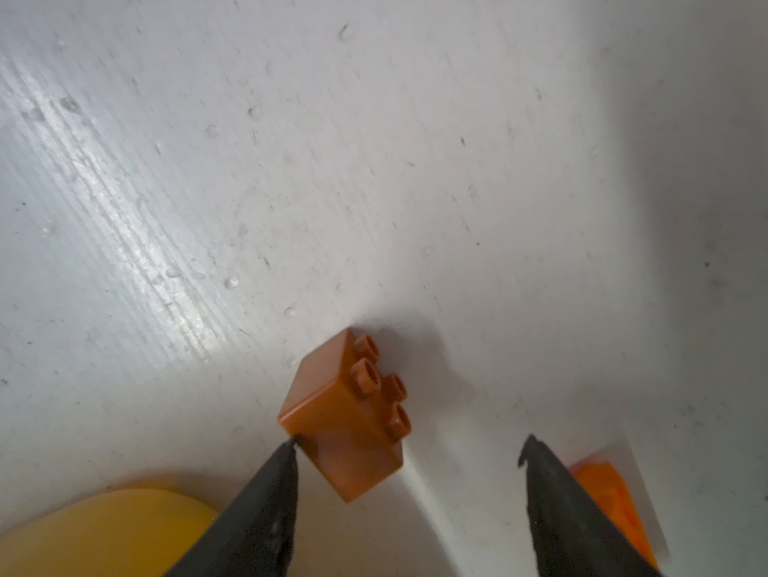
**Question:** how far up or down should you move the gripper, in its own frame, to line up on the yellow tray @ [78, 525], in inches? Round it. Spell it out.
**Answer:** Down one inch

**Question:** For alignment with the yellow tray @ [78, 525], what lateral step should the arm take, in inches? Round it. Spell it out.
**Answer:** Left four inches

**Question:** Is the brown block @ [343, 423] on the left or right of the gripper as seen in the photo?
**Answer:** Left

